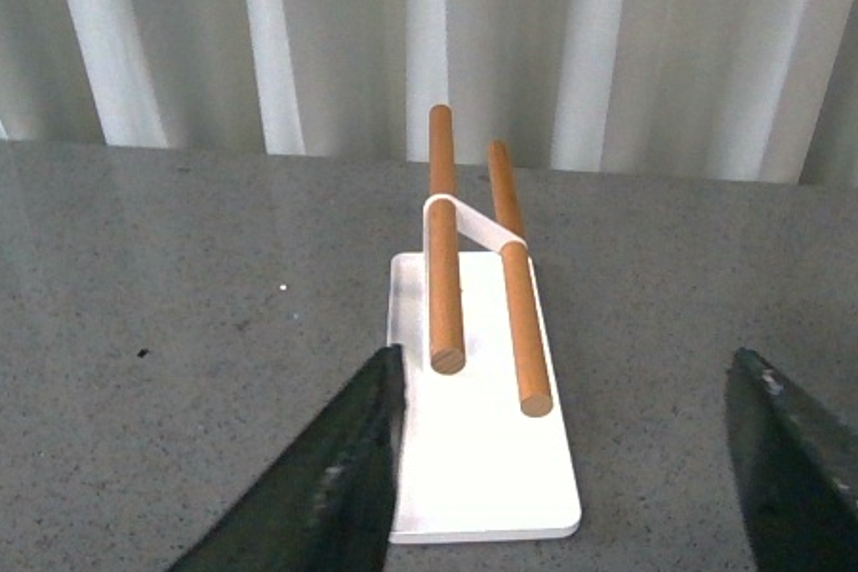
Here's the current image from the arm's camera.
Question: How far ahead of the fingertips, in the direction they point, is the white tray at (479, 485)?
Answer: Approximately 20.4cm

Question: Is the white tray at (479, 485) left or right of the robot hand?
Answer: Left

